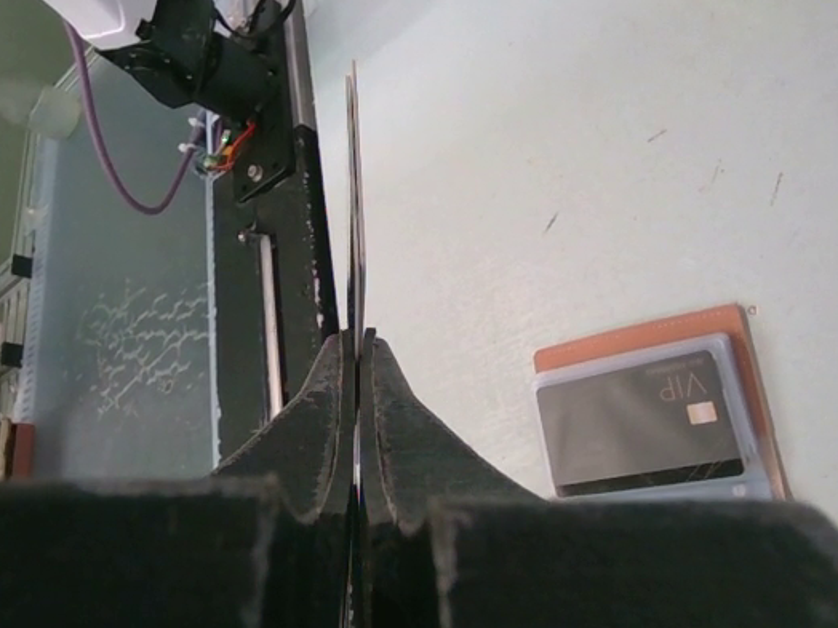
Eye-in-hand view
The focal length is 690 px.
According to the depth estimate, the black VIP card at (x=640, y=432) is 0.31 m from the camera.
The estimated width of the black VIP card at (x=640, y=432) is 0.05 m.
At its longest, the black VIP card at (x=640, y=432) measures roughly 0.08 m.
